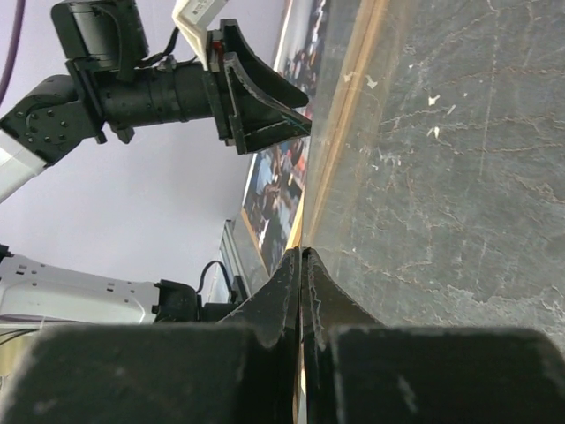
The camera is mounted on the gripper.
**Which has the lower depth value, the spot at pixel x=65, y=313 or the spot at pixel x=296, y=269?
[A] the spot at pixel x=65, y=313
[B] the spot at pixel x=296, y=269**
[B] the spot at pixel x=296, y=269

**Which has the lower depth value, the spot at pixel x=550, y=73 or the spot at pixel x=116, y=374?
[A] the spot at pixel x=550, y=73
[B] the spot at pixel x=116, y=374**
[B] the spot at pixel x=116, y=374

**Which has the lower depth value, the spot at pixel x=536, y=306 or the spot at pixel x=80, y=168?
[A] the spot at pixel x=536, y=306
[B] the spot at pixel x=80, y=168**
[A] the spot at pixel x=536, y=306

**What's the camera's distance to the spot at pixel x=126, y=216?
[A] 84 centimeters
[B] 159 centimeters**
[A] 84 centimeters

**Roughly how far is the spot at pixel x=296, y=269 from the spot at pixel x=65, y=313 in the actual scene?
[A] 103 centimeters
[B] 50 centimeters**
[B] 50 centimeters

